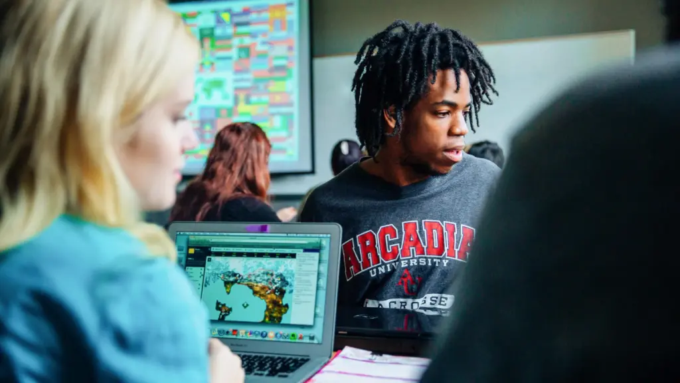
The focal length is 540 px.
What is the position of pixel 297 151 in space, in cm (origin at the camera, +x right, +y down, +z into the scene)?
(-27, -26, 342)

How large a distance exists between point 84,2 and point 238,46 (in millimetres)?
3070

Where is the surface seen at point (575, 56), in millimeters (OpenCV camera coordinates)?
(1310, -748, 2982)

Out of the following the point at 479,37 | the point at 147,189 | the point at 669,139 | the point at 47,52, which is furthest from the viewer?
the point at 479,37

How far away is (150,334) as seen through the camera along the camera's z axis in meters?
0.50

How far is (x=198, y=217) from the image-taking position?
219 centimetres

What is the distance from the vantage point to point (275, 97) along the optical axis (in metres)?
3.43

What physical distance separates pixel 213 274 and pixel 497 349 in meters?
0.78

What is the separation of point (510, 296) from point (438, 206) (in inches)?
43.8

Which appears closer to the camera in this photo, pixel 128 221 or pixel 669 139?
pixel 669 139

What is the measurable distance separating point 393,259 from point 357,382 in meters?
0.56

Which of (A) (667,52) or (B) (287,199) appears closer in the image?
(A) (667,52)

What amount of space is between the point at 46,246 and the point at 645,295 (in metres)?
0.48

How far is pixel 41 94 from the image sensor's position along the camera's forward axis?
533 mm

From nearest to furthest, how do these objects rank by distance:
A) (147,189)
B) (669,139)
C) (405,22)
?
(669,139) → (147,189) → (405,22)

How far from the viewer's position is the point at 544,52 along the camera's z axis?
3.04m

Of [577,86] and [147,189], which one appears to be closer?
[577,86]

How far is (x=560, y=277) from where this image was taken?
1.00 ft

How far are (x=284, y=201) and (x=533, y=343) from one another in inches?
129

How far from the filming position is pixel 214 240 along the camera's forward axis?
1050mm

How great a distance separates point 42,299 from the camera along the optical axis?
18.9 inches

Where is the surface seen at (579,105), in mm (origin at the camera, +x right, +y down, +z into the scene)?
(137, -49, 306)

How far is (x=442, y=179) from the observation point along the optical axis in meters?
1.47
